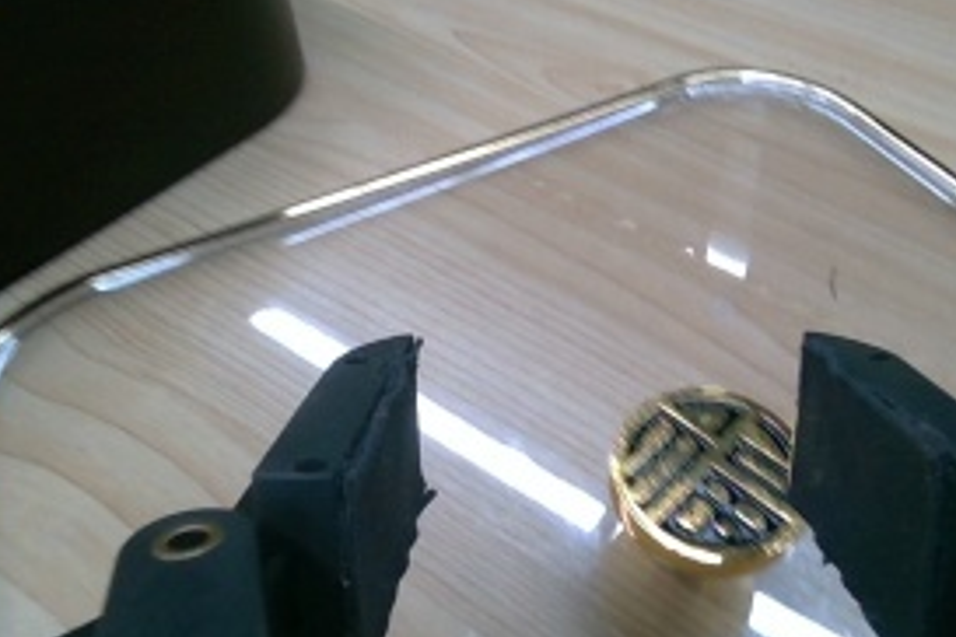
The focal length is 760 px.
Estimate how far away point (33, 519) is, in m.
0.15
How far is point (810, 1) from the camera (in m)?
0.28
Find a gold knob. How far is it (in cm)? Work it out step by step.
Pixel: (702, 477)
Edge pixels: (691, 391), (716, 572)
Apparent span = sqrt((716 - 691)^2 + (572 - 391)^2) = 183 px
Actual span: about 3.1 cm
Depth = focal length * actual span / apparent span = 760 * 3.1 / 183 = 12.9 cm
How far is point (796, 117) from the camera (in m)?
0.24
